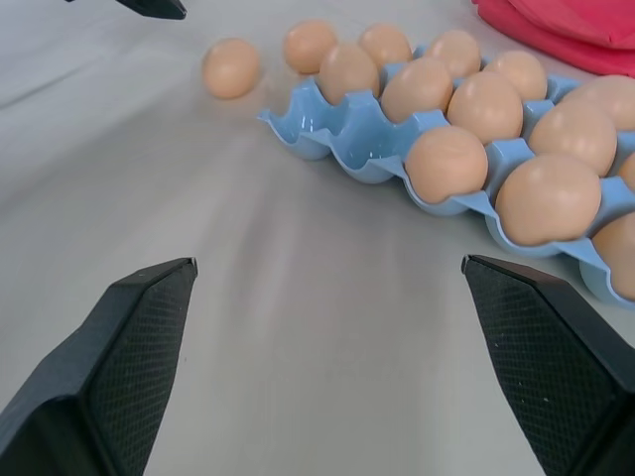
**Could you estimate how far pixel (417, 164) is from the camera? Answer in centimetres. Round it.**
Approximately 19 centimetres.

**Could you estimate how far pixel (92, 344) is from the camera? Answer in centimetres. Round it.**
Approximately 6 centimetres.

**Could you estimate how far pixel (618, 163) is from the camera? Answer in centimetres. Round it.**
Approximately 19 centimetres.

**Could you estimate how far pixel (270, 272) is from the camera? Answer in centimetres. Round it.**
Approximately 20 centimetres.

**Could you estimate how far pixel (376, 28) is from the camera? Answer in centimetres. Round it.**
Approximately 28 centimetres.

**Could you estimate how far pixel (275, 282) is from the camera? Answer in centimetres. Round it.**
Approximately 19 centimetres.

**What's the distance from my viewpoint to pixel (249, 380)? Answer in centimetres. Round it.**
Approximately 16 centimetres.

